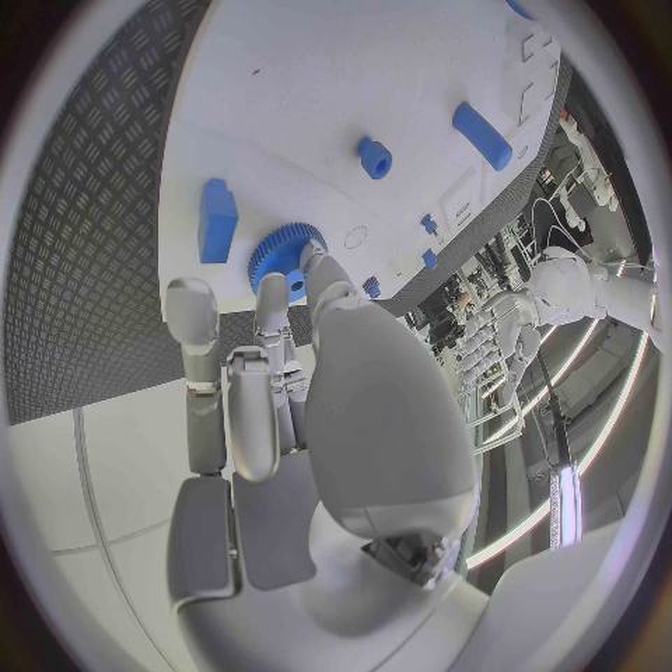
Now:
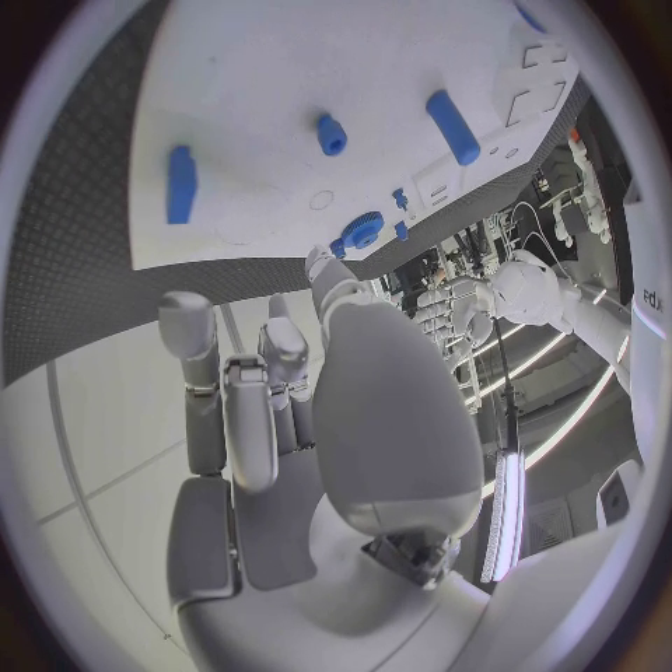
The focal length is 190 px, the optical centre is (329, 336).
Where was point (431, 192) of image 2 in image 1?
[456, 212]
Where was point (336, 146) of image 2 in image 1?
[382, 167]
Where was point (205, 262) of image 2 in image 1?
[239, 313]
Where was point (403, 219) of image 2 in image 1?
[431, 246]
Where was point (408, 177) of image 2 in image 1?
[434, 200]
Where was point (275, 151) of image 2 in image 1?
[312, 185]
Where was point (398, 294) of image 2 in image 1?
[425, 328]
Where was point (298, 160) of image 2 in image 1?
[335, 193]
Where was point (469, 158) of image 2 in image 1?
[503, 162]
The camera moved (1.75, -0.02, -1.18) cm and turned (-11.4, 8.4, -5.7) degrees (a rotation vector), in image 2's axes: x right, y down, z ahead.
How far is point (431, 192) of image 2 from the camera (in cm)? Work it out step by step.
In image 1: (456, 212)
Lens distortion: too large to triangulate
Depth ≈ 20.4 cm
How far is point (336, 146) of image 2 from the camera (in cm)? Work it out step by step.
In image 1: (382, 167)
Lens distortion: too large to triangulate
Depth ≈ 7.6 cm
